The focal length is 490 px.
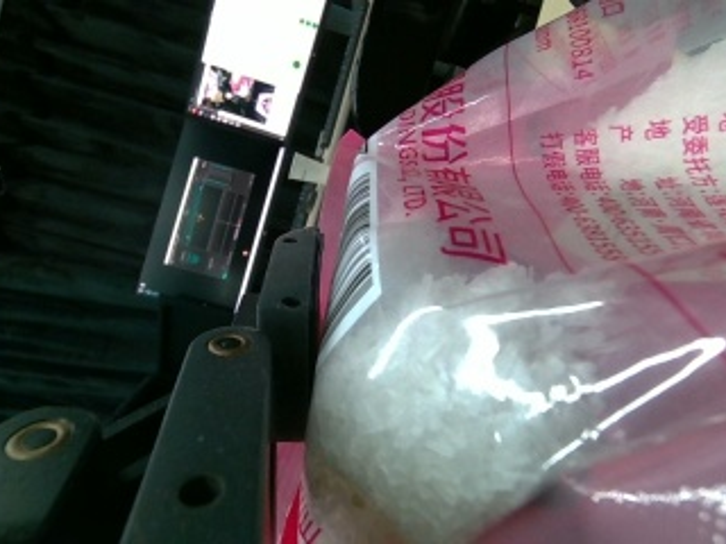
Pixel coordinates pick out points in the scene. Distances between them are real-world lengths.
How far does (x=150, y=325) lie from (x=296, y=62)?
4.574 feet

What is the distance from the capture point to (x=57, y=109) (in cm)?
220.3

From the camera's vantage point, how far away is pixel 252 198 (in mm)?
1762

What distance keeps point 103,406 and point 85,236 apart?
2.723ft

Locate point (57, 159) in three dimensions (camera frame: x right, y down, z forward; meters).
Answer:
(-1.421, -0.523, 2.222)

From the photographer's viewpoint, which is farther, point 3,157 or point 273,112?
point 3,157

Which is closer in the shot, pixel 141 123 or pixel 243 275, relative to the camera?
pixel 243 275

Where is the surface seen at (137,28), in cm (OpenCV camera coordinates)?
(-101.9, -110.1, 216.7)

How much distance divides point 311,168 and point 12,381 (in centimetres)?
199.0

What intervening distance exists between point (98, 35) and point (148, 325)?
4.421 feet

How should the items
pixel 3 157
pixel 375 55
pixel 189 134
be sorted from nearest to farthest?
1. pixel 375 55
2. pixel 189 134
3. pixel 3 157

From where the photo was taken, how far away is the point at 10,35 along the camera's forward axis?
7.009 ft

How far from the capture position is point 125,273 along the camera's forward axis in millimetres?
2290

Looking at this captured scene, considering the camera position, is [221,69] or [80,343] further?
[80,343]

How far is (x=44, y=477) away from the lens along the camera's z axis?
5.5cm

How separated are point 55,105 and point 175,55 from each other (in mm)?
608

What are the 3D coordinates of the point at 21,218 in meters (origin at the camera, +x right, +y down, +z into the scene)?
(-1.610, -0.252, 2.239)

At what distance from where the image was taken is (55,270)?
226.9 cm

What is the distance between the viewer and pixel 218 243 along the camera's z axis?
5.813ft

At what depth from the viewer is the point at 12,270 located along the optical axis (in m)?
2.262

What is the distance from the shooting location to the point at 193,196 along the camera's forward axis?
5.736 feet

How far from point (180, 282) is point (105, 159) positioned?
34.95 inches

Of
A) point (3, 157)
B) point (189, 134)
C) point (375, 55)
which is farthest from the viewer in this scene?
point (3, 157)
